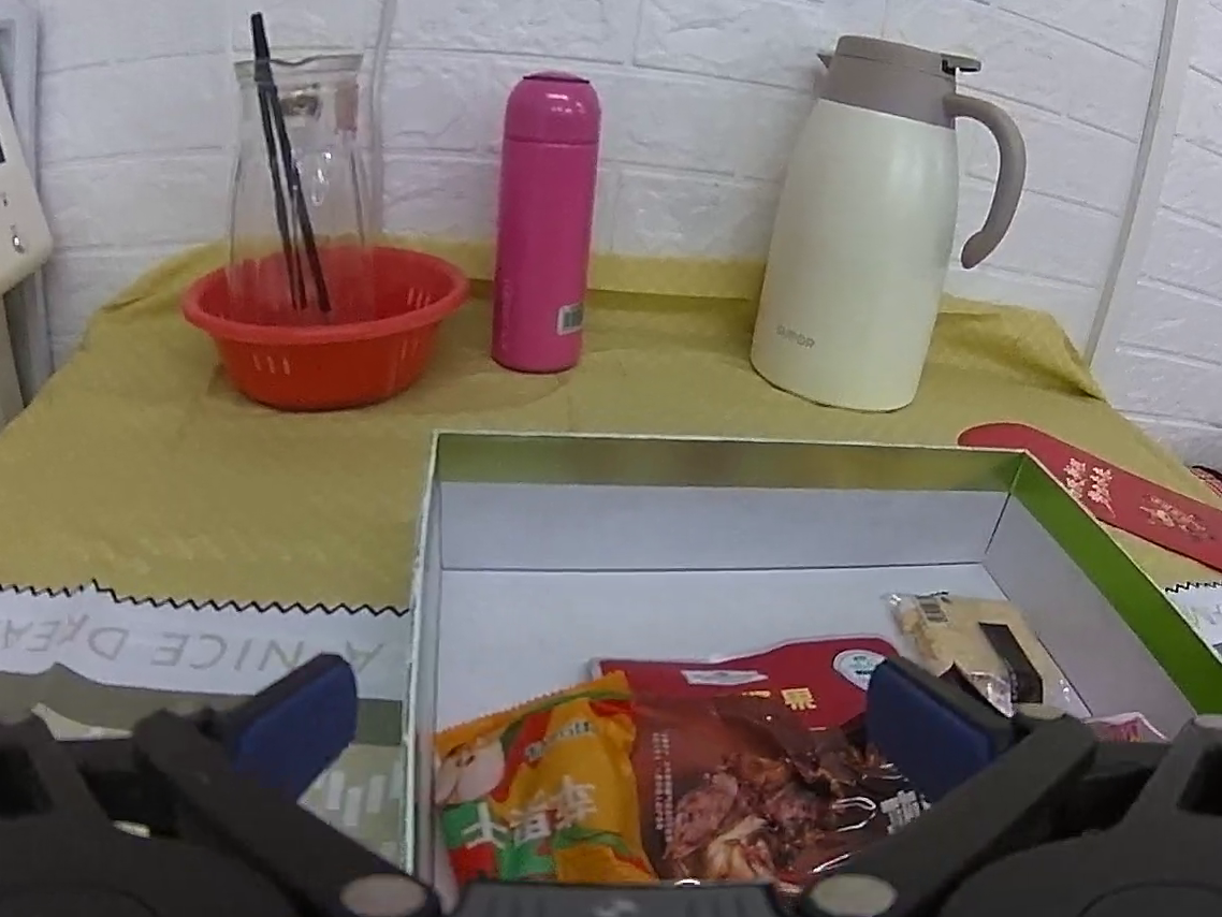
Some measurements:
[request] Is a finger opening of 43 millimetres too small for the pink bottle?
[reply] Yes
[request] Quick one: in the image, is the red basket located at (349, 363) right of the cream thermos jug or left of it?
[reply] Left
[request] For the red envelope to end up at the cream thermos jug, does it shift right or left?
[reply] Left
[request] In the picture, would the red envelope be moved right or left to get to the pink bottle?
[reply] Left
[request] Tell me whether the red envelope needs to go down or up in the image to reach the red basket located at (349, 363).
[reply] Up
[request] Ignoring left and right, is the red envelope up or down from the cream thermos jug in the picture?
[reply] Down
